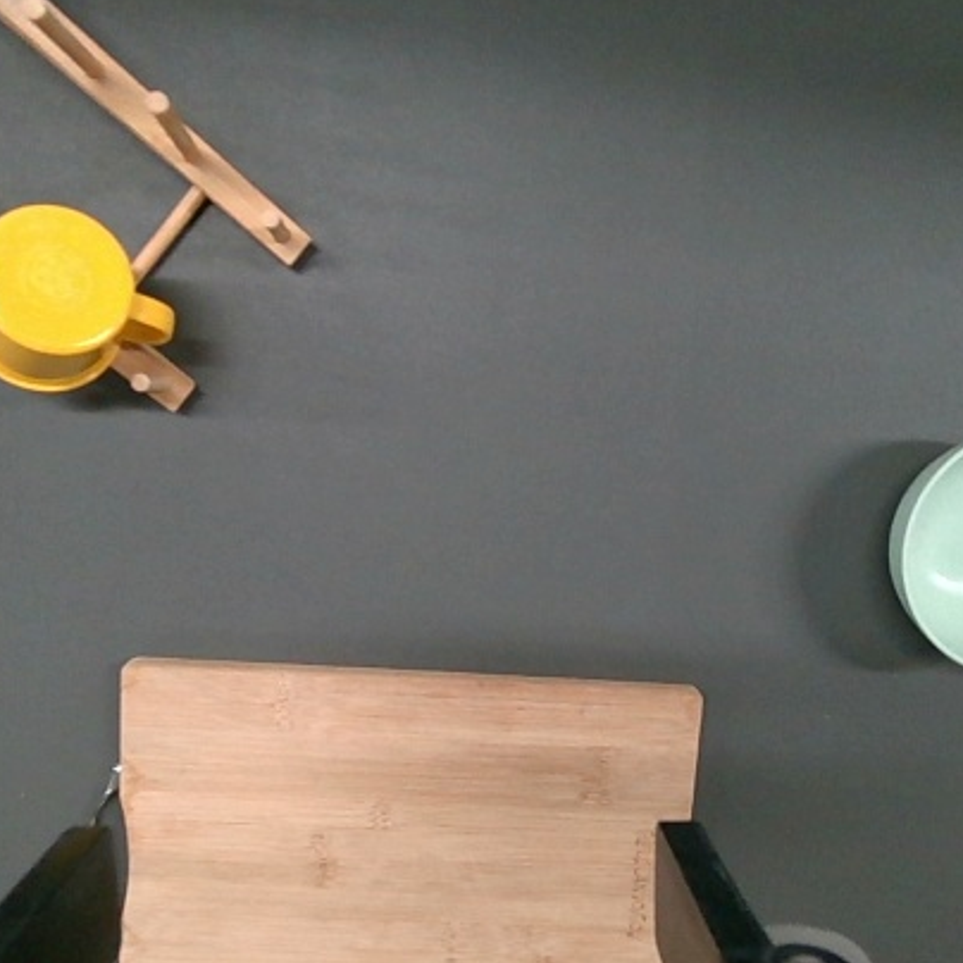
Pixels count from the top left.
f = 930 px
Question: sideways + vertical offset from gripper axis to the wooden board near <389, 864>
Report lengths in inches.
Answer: 1.0 to the left, 6.4 down

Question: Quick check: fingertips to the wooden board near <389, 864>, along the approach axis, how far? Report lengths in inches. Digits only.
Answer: 14.1

